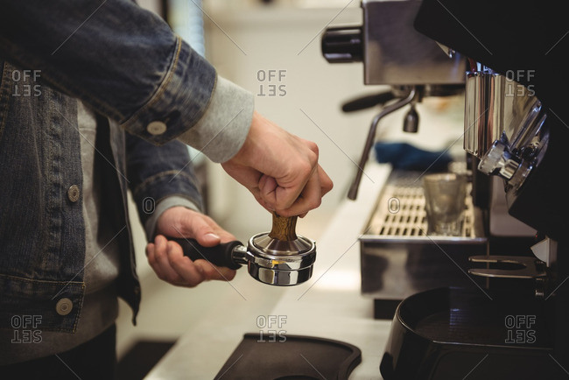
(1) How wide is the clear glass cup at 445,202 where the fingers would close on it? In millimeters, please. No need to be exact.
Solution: 50 millimeters
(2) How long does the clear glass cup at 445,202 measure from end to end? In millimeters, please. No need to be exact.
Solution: 80 millimeters
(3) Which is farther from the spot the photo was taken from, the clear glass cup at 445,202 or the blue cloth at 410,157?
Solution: The blue cloth
